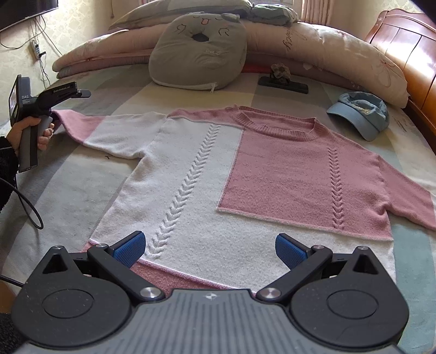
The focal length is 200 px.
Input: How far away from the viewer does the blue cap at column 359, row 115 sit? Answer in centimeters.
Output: 40 centimeters
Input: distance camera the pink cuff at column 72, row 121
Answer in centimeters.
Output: 41 centimeters
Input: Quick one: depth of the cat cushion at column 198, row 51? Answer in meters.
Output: 0.51 meters
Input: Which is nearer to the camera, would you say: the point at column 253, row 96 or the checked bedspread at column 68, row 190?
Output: The checked bedspread at column 68, row 190
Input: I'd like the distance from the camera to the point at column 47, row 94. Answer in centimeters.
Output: 26 centimeters
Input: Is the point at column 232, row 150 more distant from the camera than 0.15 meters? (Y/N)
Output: Y
